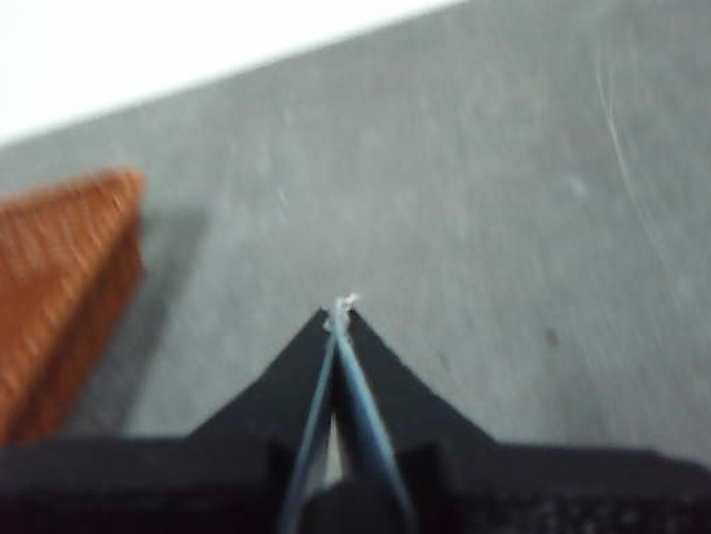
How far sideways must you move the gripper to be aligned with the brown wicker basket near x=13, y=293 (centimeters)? 25.6 to the left
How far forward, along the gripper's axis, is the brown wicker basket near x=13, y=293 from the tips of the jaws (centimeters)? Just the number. 31.1
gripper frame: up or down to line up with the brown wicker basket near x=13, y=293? down
